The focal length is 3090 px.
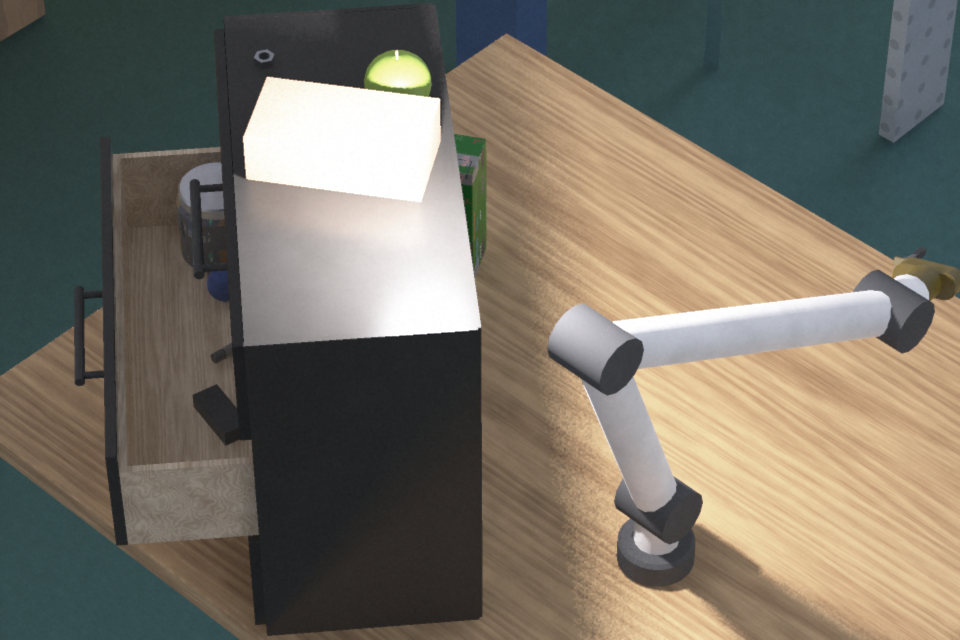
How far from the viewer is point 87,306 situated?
16.122ft

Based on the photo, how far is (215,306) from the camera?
3.399 meters

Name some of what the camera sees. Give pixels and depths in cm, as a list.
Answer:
- nut (264, 59): 326.6 cm

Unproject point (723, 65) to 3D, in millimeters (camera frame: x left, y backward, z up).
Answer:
(-420, -5339, 439)

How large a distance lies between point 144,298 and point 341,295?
46.5cm

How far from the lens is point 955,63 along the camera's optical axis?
5340 mm

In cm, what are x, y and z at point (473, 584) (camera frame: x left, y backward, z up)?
(0.7, -323.0, -27.6)

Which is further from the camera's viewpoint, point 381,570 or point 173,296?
point 173,296

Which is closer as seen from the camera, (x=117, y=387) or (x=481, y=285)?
(x=117, y=387)

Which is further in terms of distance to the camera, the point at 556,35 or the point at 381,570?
the point at 556,35

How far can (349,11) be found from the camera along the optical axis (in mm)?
3324

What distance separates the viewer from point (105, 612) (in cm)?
445.7

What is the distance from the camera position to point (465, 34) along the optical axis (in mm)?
5130

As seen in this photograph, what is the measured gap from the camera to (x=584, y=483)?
3.410 metres

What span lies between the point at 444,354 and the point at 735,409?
59.9 centimetres

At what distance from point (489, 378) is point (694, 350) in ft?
1.691

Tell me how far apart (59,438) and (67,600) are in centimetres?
105.5

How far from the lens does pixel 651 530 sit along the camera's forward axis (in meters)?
3.246
